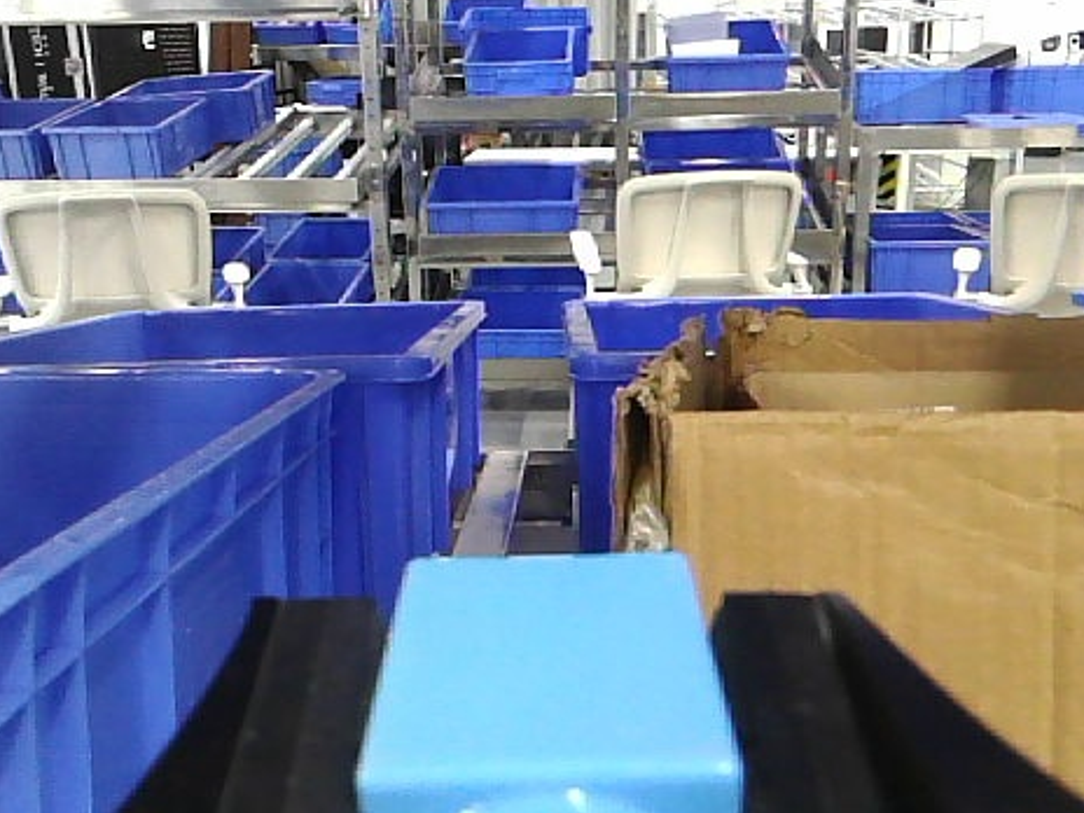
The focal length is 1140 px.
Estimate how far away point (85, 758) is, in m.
0.28
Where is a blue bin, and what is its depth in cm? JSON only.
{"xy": [103, 531], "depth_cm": 28.1}
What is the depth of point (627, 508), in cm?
35.9
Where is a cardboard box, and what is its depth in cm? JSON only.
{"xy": [1073, 557], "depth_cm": 31.3}
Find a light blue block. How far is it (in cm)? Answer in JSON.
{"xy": [550, 779], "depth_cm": 8.0}
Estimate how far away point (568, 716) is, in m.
0.09
